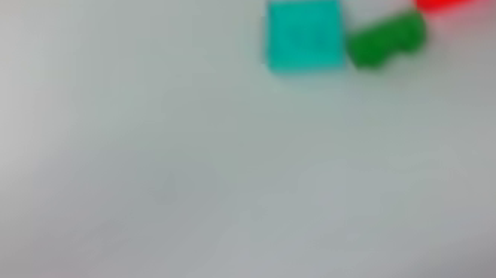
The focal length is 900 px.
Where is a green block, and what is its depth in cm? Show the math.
Pixel: (396, 34)
Opposite edges: (350, 58), (424, 24)
Size in the image = √((424 - 350)² + (58 - 24)²) = 81 px
True size ≈ 3.3 cm
Distance = focal length · true size / size in the image = 900 · 3.3 / 81 = 36.7 cm
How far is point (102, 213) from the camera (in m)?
0.358
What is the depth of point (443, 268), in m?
0.322
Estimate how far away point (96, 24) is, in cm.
40.7
